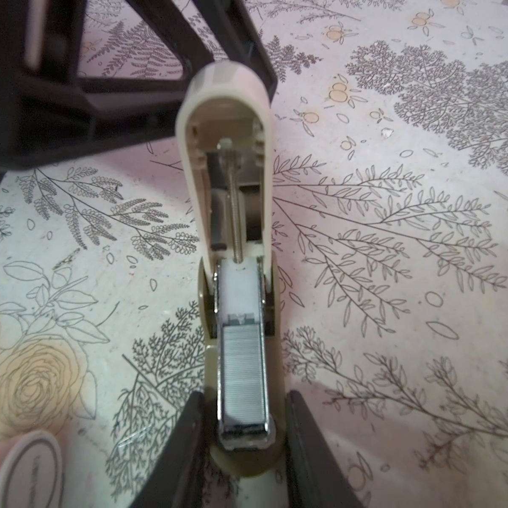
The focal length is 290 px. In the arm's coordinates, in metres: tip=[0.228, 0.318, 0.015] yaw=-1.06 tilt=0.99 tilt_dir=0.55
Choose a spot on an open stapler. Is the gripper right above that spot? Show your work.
Open stapler: at (231, 263)
Going straight down, the gripper lands at: (243, 409)
Error right in the image ≈ -0.003 m
Error up in the image ≈ 0.042 m
Image right, in the arm's axes = (cos(yaw), sin(yaw)) = (cos(-1.06), sin(-1.06)) = (0.489, -0.872)
Image up, in the arm's axes = (-sin(yaw), cos(yaw)) = (0.872, 0.489)
Move = error right * image right + error up * image up = -0.003 * (0.489, -0.872) + 0.042 * (0.872, 0.489) = (0.035, 0.023) m
New position = tip + move = (0.228, 0.318) + (0.035, 0.023) = (0.263, 0.341) m
Distance to move = sqrt(0.035^2 + 0.023^2) = 0.042 m
Lined up (within 0.02 m)? 0.042 >= 0.02, so no
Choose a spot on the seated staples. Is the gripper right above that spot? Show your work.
Seated staples: at (244, 369)
Going straight down, the gripper lands at: (243, 409)
Error right in the image ≈ 0.001 m
Error up in the image ≈ 0.011 m
Image right, in the arm's axes = (cos(yaw), sin(yaw)) = (cos(-1.06), sin(-1.06)) = (0.489, -0.872)
Image up, in the arm's axes = (-sin(yaw), cos(yaw)) = (0.872, 0.489)
Move = error right * image right + error up * image up = 0.001 * (0.489, -0.872) + 0.011 * (0.872, 0.489) = (0.010, 0.005) m
New position = tip + move = (0.228, 0.318) + (0.010, 0.005) = (0.238, 0.323) m
Distance to move = sqrt(0.010^2 + 0.005^2) = 0.011 m
Lined up (within 0.02 m)? 0.011 < 0.02, so yes
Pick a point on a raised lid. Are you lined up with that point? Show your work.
Raised lid: at (225, 102)
Going straight down, the gripper lands at: (243, 409)
Error right in the image ≈ 0.000 m
Error up in the image ≈ 0.061 m
Image right, in the arm's axes = (cos(yaw), sin(yaw)) = (cos(-1.06), sin(-1.06)) = (0.489, -0.872)
Image up, in the arm's axes = (-sin(yaw), cos(yaw)) = (0.872, 0.489)
Move = error right * image right + error up * image up = 0.000 * (0.489, -0.872) + 0.061 * (0.872, 0.489) = (0.053, 0.030) m
New position = tip + move = (0.228, 0.318) + (0.053, 0.030) = (0.281, 0.348) m
Distance to move = sqrt(0.053^2 + 0.030^2) = 0.061 m
Lined up (within 0.02 m)? 0.061 >= 0.02, so no
